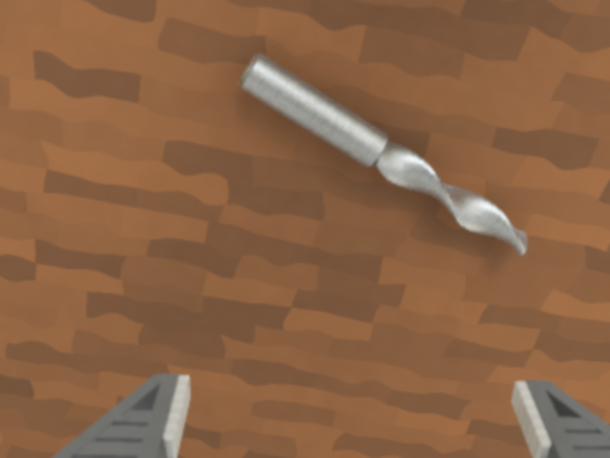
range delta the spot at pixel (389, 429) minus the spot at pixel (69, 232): 4cm
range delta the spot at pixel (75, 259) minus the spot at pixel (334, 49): 4cm
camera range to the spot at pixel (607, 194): 23cm
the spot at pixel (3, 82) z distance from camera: 22cm
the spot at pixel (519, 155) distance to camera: 23cm
